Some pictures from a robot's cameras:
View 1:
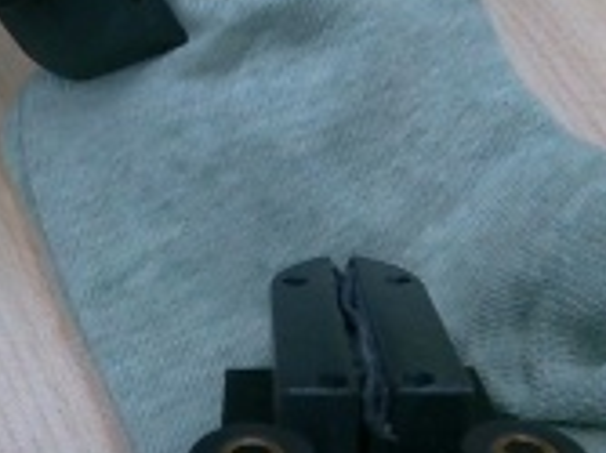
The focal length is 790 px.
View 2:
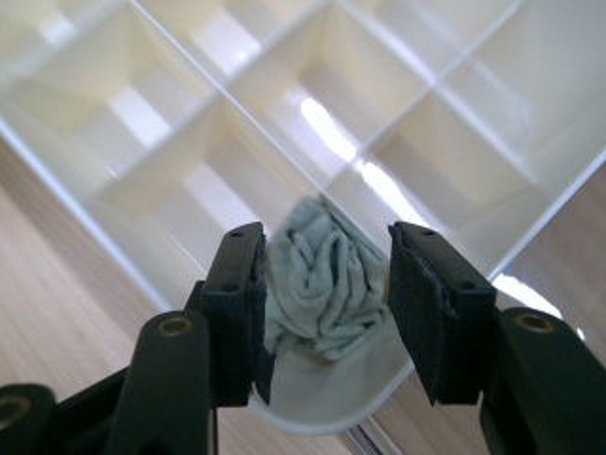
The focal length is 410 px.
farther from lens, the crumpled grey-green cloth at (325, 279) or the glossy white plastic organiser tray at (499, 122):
the glossy white plastic organiser tray
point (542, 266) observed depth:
20.8 cm
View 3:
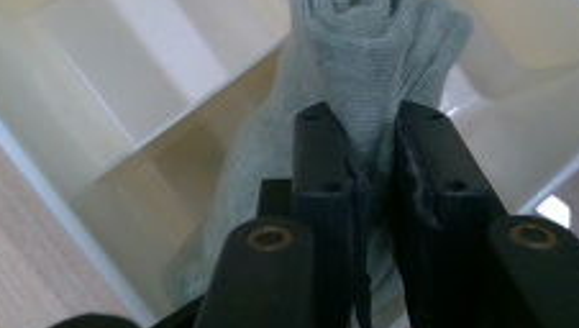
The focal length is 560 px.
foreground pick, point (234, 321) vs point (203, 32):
point (234, 321)
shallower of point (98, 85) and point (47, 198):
point (47, 198)
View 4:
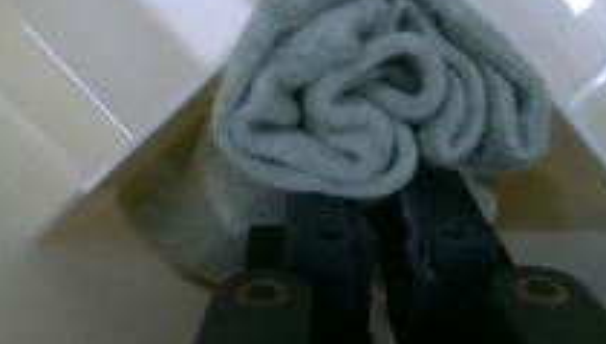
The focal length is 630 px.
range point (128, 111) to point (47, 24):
2.4 cm
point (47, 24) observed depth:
12.7 cm
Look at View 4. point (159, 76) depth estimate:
12.9 cm
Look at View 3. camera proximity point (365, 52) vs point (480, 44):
point (365, 52)
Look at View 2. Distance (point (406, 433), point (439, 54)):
19.1 cm
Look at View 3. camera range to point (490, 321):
6.9 cm
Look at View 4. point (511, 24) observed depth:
12.5 cm
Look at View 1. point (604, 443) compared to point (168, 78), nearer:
point (604, 443)
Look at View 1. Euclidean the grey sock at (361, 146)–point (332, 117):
0.6 cm
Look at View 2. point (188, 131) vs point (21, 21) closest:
point (188, 131)
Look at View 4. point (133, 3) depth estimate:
12.6 cm
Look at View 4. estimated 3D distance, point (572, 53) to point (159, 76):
8.5 cm
